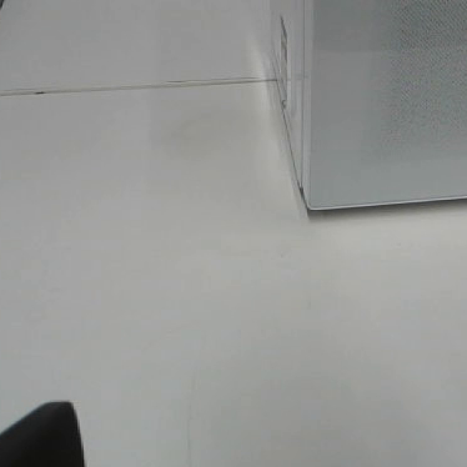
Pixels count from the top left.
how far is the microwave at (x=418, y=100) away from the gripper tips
39cm.
